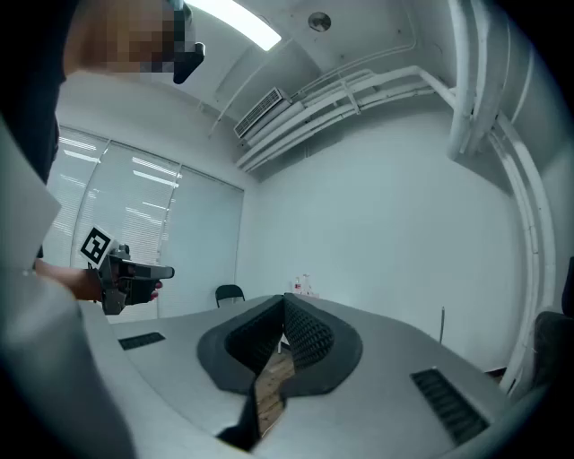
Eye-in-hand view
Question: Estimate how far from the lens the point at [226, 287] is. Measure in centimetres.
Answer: Estimated at 182.9 cm.

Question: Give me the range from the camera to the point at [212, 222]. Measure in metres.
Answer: Estimated at 1.912 m.

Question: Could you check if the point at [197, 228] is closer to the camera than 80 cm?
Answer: no

